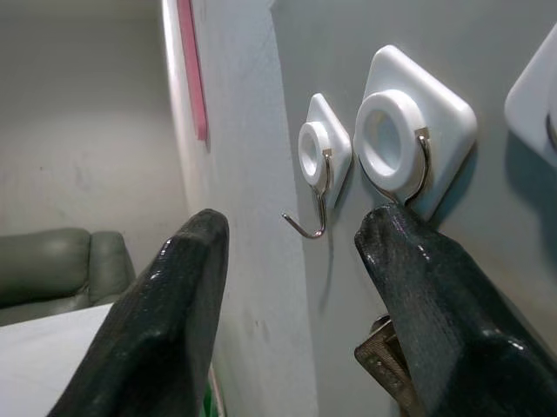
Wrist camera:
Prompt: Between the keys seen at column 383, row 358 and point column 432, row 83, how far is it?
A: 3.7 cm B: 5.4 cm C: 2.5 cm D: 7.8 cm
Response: D: 7.8 cm

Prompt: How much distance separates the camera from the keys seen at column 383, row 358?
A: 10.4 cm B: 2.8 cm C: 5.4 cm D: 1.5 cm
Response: A: 10.4 cm

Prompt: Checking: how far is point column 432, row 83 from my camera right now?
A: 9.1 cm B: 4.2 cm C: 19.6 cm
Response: A: 9.1 cm

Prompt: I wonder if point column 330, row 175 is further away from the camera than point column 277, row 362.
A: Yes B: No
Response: B: No

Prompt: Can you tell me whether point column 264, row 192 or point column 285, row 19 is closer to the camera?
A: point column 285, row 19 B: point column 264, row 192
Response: A: point column 285, row 19

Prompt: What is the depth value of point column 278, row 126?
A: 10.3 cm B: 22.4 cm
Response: B: 22.4 cm

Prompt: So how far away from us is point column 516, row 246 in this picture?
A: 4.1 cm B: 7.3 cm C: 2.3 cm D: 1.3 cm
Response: B: 7.3 cm

